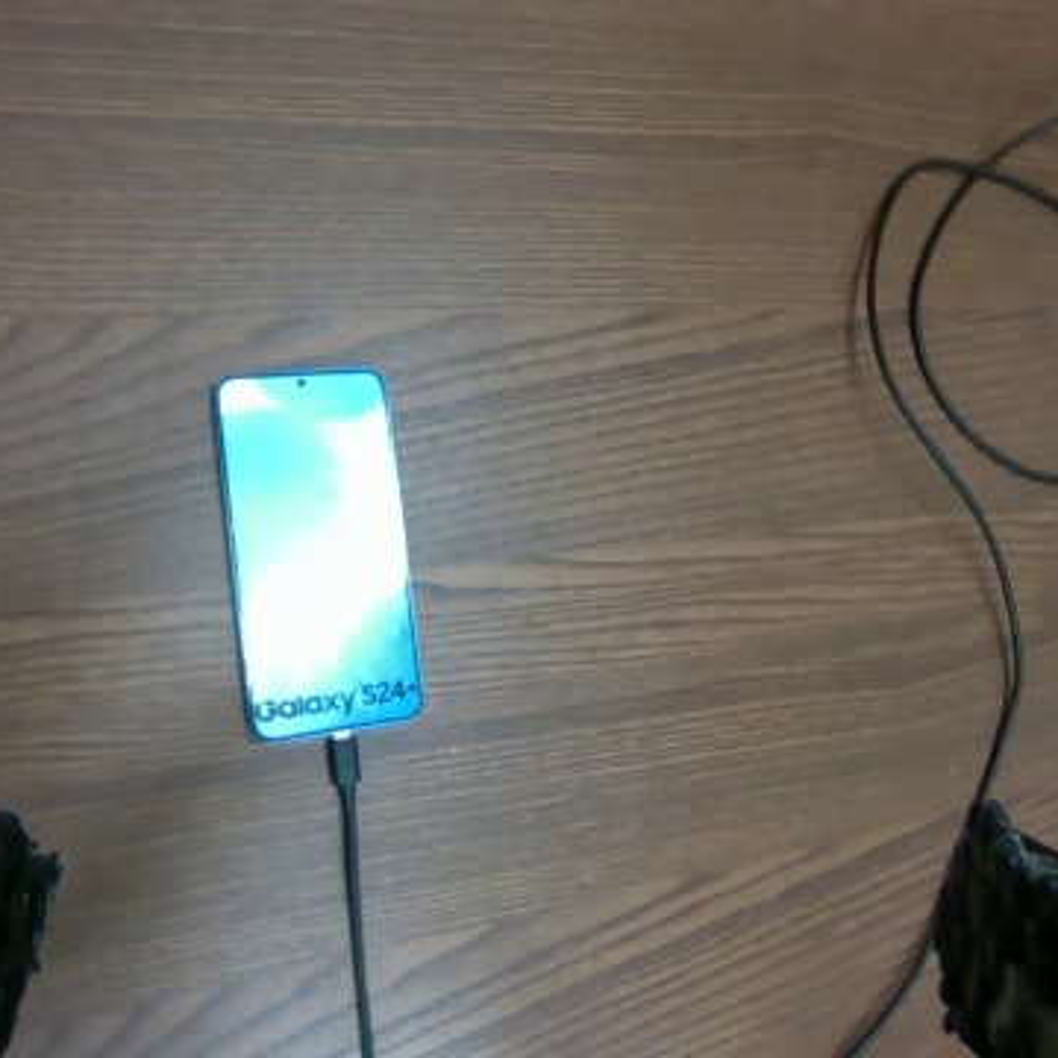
### How wide should I open the fingers to get around the phone at (304,421)? Report lengths in inches.
3.0 inches

### The phone at (304,421) — how long is it? Report lengths in inches.
6.1 inches

### Where along the depth axis is the phone at (304,421), counting from the camera? Report lengths in inches.
16.4 inches

